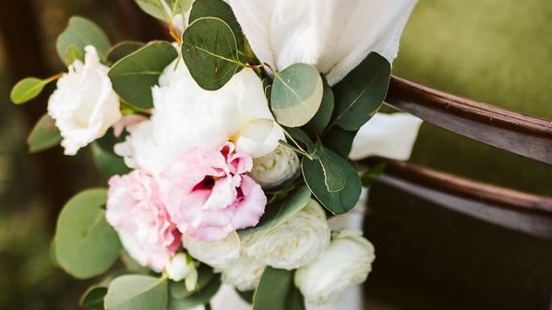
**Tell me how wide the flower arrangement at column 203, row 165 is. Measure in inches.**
~8.4 inches

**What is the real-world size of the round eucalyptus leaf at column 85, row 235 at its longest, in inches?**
~2.2 inches

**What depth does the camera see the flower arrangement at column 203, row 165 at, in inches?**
~33.8 inches

